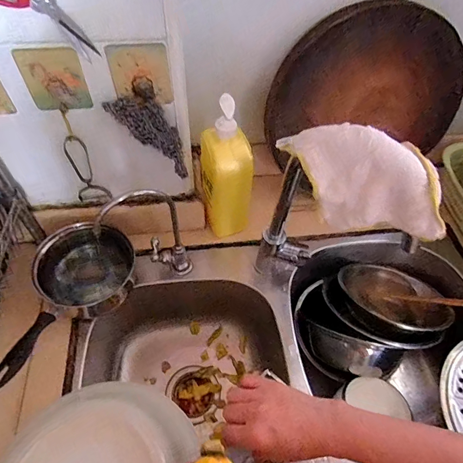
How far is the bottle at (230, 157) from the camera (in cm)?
62.8
